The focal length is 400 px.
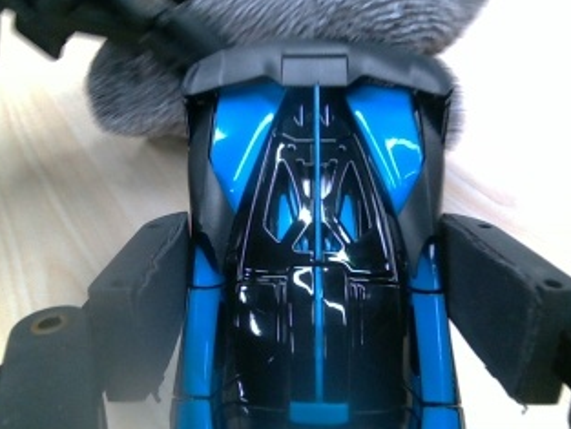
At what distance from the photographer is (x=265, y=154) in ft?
0.287

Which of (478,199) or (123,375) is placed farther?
(478,199)

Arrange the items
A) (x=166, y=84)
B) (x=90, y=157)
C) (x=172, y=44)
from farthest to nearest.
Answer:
(x=90, y=157) → (x=166, y=84) → (x=172, y=44)

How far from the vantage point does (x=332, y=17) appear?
12.4cm

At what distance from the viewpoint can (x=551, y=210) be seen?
158mm

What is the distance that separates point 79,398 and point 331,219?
2.14 inches

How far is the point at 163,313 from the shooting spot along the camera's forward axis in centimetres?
7.3

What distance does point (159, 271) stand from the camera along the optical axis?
7.1cm

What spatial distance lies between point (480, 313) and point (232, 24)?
0.373 feet

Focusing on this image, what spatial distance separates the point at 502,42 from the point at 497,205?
0.395 feet

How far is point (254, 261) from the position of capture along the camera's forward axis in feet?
0.269

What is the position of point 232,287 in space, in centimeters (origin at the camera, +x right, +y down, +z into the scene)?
(-1.1, 1.5, 8.2)

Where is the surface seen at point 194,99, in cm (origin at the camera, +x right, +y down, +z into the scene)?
(-2.1, -2.7, 9.2)

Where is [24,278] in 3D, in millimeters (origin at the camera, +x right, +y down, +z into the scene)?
(-111, 27, 165)

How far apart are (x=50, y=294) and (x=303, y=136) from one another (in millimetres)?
133

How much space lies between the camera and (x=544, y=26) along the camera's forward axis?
0.761 ft

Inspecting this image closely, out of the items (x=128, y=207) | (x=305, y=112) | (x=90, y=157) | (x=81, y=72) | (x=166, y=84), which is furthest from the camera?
(x=81, y=72)

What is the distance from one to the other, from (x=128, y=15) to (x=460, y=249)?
108 mm

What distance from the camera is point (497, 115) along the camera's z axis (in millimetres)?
193

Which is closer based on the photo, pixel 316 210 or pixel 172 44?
pixel 316 210

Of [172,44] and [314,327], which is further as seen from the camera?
[172,44]

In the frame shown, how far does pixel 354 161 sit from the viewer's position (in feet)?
0.285

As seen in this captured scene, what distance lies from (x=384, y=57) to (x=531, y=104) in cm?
14.5
